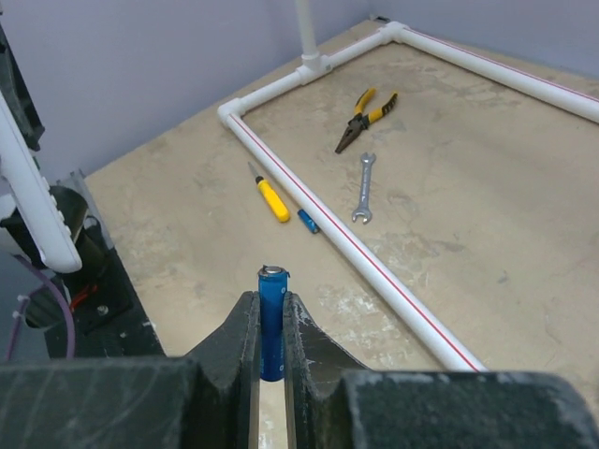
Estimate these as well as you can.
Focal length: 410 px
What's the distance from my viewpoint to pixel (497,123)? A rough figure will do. It's roughly 59 cm from the lens.
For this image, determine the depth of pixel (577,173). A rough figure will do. Depth: 50 cm.
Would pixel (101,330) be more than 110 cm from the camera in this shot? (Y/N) N
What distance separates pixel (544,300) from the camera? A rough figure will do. Around 40 cm.
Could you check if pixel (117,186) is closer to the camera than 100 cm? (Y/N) Y
